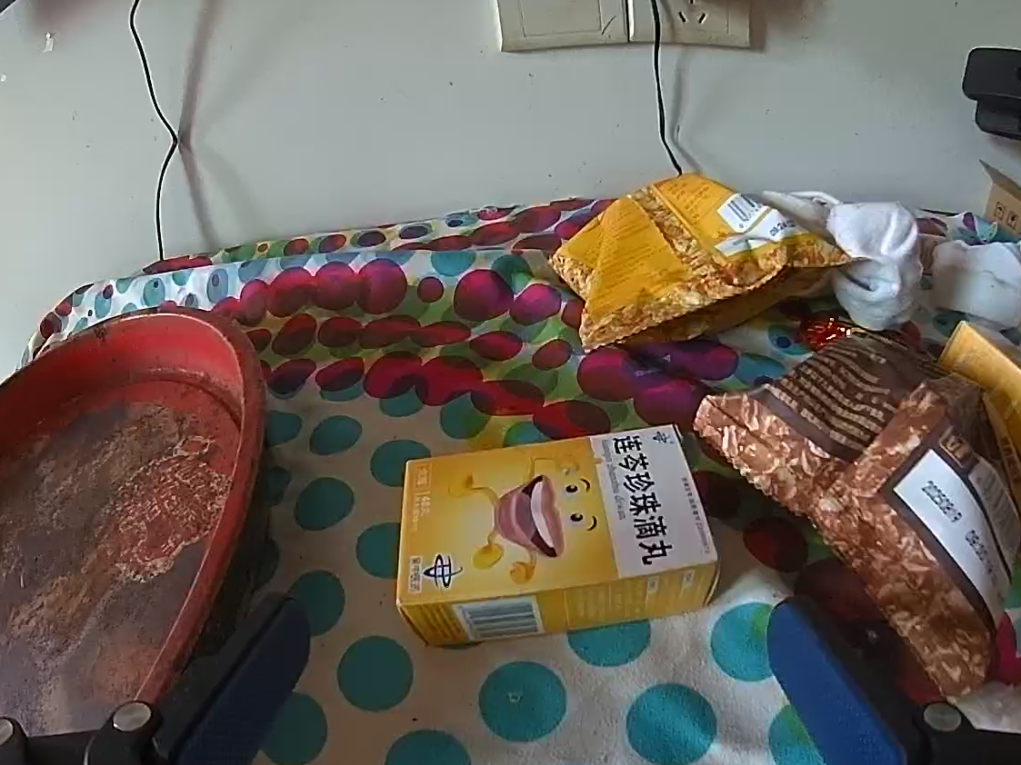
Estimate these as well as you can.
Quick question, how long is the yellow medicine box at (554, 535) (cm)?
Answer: 8.4 centimeters or so.
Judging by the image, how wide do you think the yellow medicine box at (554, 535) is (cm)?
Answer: 5.6 centimeters wide.
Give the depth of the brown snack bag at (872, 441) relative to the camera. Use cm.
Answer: Approximately 13.0 centimeters.
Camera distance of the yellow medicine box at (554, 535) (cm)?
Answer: About 14.9 centimeters from the camera.
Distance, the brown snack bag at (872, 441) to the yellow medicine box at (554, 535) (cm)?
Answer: roughly 9.1 centimeters
